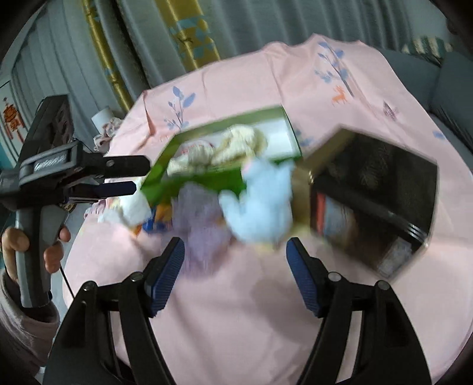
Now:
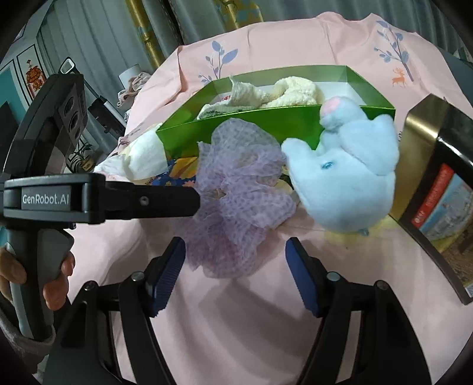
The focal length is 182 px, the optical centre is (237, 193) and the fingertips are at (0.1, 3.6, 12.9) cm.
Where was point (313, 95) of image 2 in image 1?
[252, 142]
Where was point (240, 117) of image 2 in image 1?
[194, 179]
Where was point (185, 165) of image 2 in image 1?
[164, 212]
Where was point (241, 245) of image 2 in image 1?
[203, 261]
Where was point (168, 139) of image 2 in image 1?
[148, 194]
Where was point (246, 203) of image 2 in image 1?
[205, 234]
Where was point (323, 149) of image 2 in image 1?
[247, 195]
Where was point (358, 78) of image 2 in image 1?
[288, 120]
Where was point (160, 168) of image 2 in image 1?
[146, 215]
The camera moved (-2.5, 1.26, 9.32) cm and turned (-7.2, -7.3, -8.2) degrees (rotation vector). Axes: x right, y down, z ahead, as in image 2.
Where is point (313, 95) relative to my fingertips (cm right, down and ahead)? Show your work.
In image 1: (252, 142)
Lens distortion: too large to triangulate
Estimated depth ≈ 22.3 cm
Right of the camera ≈ 11.1 cm
Down from the camera ≈ -14.5 cm
Offset = (right, down, depth) − fingertips = (11.1, -14.5, 22.3) − (0.1, 3.6, 12.9) = (11.0, -18.1, 9.4) cm
Would closing now pinch that exact spot? no
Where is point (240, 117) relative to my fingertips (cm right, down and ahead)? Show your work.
In image 1: (194, 179)
Lens distortion: too large to triangulate
Estimated depth ≈ 16.3 cm
Right of the camera ≈ 0.3 cm
Down from the camera ≈ -7.3 cm
Offset = (right, down, depth) − fingertips = (0.3, -7.3, 16.3) − (0.1, 3.6, 12.9) = (0.2, -10.9, 3.4) cm
Would closing now pinch that exact spot? no
